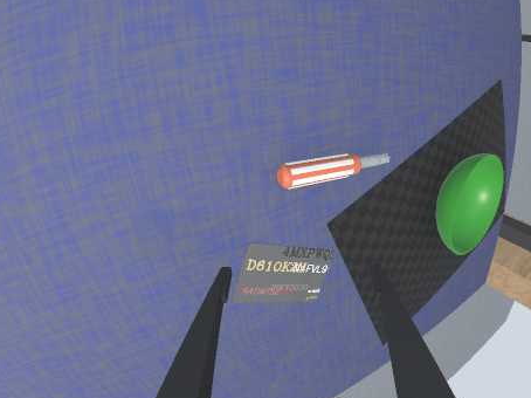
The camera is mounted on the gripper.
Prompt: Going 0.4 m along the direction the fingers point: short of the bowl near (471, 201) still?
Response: no

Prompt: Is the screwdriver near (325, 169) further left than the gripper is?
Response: no

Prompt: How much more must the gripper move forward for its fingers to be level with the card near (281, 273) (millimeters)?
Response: 71 mm

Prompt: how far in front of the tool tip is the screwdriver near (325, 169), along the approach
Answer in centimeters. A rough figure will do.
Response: 9 cm

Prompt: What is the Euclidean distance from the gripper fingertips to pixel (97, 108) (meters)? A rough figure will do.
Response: 0.14 m

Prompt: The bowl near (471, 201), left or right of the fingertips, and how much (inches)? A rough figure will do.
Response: 9 in right

